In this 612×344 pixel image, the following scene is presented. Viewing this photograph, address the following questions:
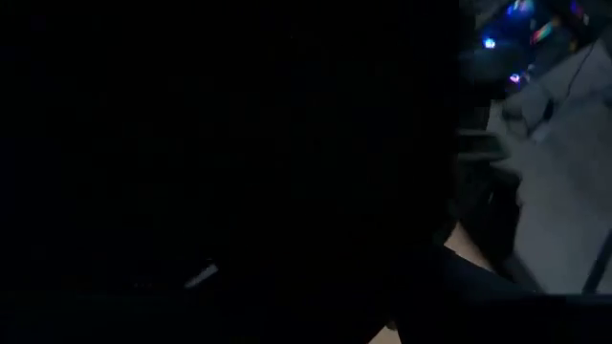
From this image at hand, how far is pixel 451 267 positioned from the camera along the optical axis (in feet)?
0.221

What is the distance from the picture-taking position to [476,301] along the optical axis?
0.175ft

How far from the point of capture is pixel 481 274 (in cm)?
6.5

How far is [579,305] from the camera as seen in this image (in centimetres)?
3.5

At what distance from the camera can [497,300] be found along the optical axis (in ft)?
0.159
